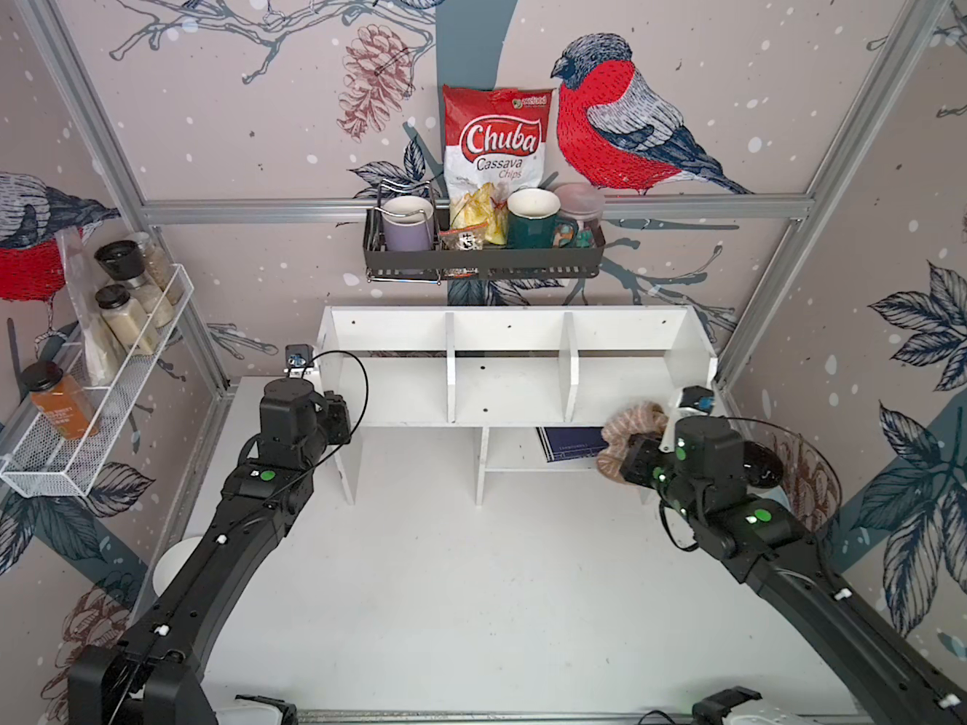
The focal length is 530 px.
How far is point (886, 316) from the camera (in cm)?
81.7
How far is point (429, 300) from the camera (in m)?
1.159
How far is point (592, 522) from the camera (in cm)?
98.2
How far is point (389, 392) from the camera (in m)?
0.869
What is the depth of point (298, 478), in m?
0.591
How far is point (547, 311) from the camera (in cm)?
83.4
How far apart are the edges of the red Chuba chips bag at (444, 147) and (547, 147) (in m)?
0.167
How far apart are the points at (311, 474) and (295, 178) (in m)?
0.595
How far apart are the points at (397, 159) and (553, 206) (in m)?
0.290
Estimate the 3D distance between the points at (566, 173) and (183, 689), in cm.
93.9
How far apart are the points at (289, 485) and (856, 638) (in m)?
0.547
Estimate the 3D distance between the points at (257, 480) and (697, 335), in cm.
65.3
